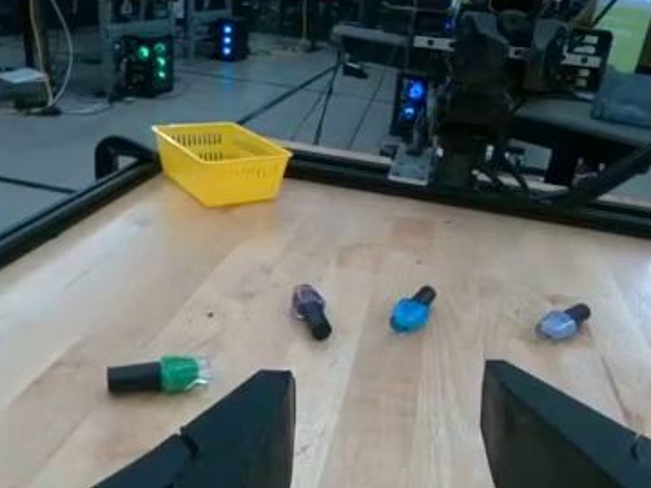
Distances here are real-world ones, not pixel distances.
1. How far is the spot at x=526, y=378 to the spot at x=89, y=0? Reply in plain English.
About 496.8 centimeters, straight-line.
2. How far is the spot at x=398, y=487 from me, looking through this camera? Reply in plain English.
Somewhere near 31.1 centimeters.
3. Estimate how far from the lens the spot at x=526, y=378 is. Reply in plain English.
About 9.4 centimeters.
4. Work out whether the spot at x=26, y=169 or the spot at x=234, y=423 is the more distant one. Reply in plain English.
I'd go with the spot at x=26, y=169.
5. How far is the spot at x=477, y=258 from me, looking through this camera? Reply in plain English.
I'd estimate 60.1 centimeters.
